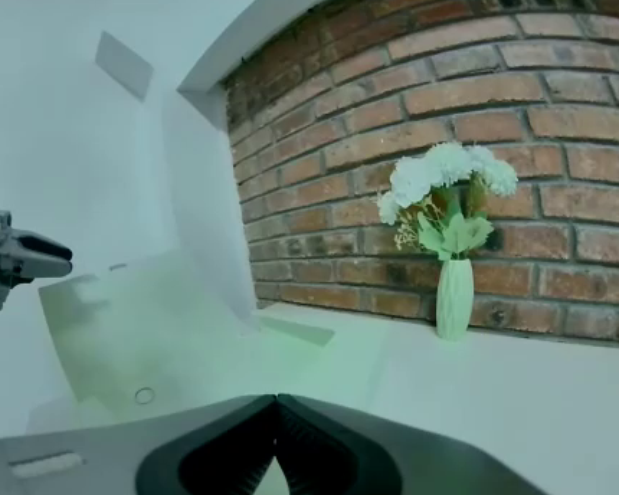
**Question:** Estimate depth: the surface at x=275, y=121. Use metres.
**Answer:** It's 0.510 metres away.

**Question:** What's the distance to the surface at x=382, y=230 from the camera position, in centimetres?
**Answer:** Looks like 40.3 centimetres.

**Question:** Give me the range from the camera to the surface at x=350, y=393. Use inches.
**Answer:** Around 8.7 inches.

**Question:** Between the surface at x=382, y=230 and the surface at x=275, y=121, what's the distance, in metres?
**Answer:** roughly 0.366 metres

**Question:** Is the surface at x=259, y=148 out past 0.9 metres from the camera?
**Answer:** No

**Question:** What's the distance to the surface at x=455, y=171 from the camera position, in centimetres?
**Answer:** It's about 24.0 centimetres away.

